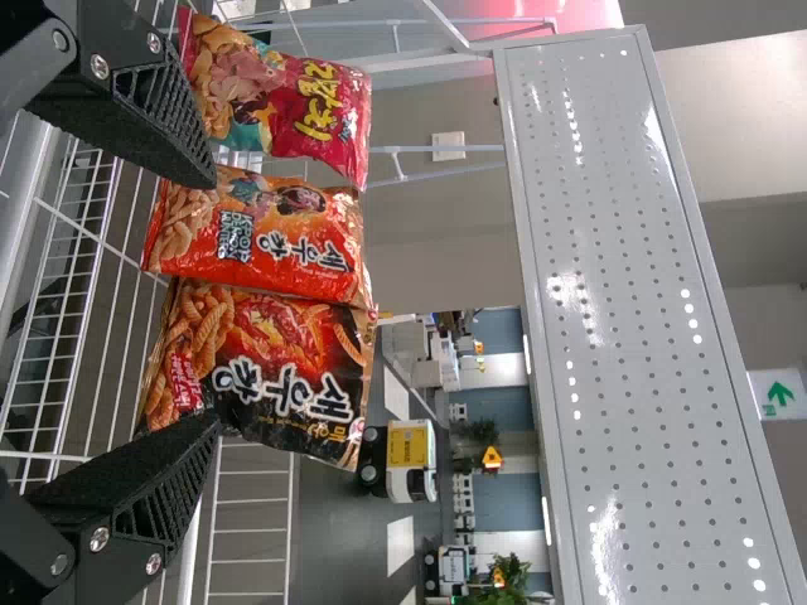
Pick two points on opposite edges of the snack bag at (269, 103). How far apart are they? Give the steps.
Actual span ~ 12.0 cm
Edges: (253, 150), (287, 56)
Apparent span = sqrt((287 - 253)**2 + (150 - 56)**2) = 100 px
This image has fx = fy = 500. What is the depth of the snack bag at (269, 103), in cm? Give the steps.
Distance from the camera = focal length * actual span / apparent span = 500 * 12.0 / 100 = 60.0 cm
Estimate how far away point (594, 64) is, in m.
0.609
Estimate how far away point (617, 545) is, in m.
0.425
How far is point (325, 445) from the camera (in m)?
0.473
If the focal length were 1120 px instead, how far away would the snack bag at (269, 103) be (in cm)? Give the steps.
Distance from the camera = focal length * actual span / apparent span = 1120 * 12.0 / 100 = 134.4 cm
